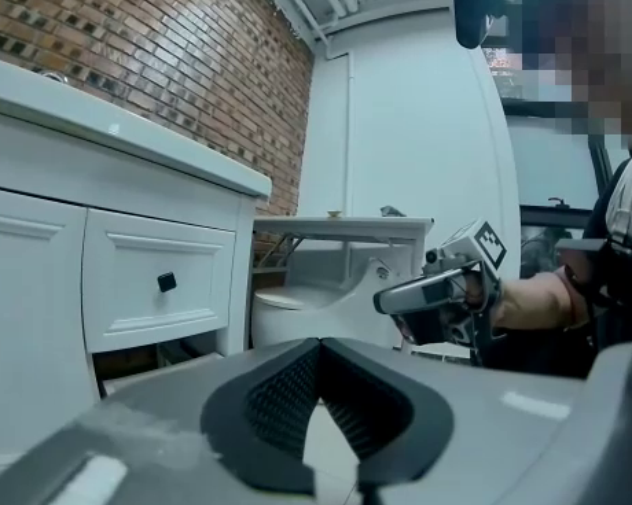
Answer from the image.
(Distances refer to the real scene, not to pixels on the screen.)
Point (412, 163) lies at a distance from point (451, 88) of about 59.8 cm.
Point (283, 140) lies at a distance from point (143, 69) of about 88.5 cm.
Point (279, 282) lies at a distance from point (272, 324) of about 45.0 cm.
Point (272, 324) has a depth from the camera of 77.3 cm.
Seen from the camera, point (451, 88) lies at a depth of 92.3 cm.
Point (412, 163) sits 104.9 cm from the camera.
Relative to the camera, point (283, 140) sits at a depth of 122.1 cm.
